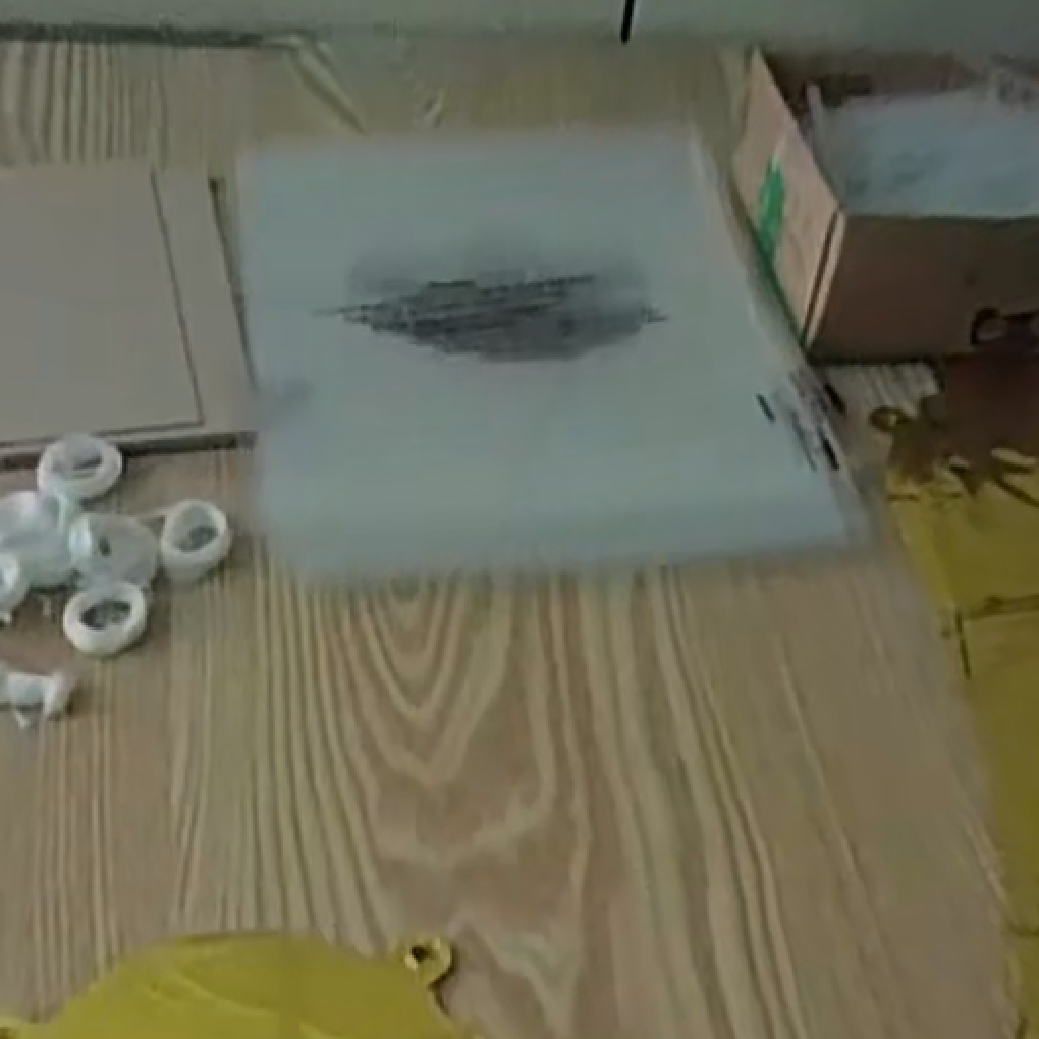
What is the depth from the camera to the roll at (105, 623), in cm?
48.1
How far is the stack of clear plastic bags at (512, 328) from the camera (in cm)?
59.8
